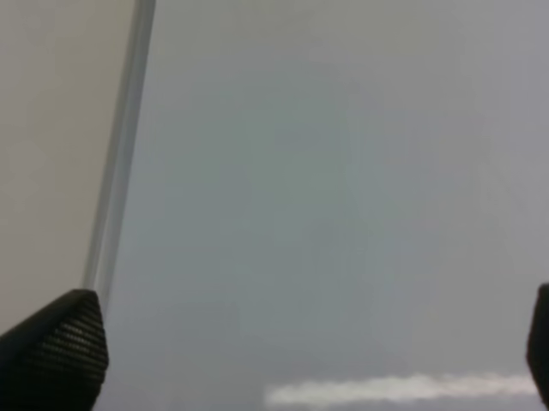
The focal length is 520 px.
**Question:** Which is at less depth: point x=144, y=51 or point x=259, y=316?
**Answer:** point x=259, y=316

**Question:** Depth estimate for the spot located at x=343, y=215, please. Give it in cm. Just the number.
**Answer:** 44.7

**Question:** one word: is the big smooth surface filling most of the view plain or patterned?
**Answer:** Plain

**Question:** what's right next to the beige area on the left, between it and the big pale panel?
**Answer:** a thin grey strip

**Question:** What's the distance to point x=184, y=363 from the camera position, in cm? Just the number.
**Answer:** 42.6

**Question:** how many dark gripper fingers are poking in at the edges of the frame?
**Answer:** Two dark gripper fingers are visible.

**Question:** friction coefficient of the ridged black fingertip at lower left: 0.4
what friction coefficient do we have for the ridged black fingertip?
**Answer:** Its friction coefficient is 0.4.

